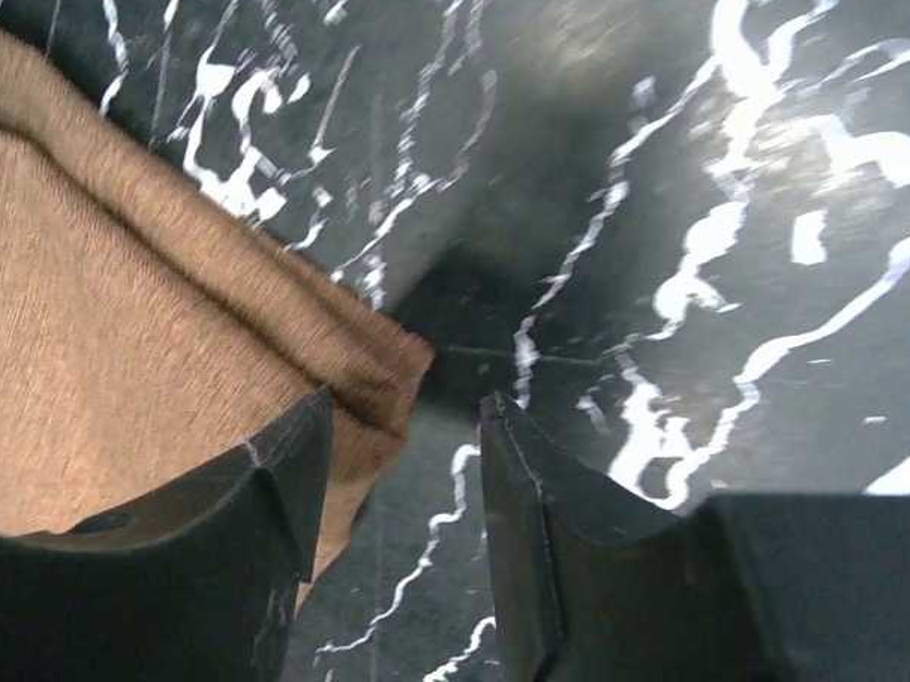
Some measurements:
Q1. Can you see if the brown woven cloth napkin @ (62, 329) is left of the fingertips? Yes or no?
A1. Yes.

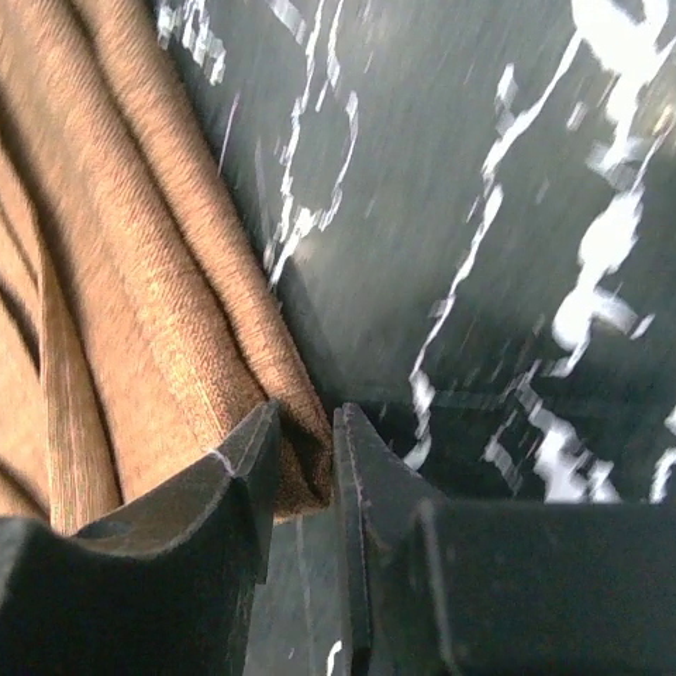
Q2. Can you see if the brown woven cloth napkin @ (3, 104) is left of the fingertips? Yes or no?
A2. Yes.

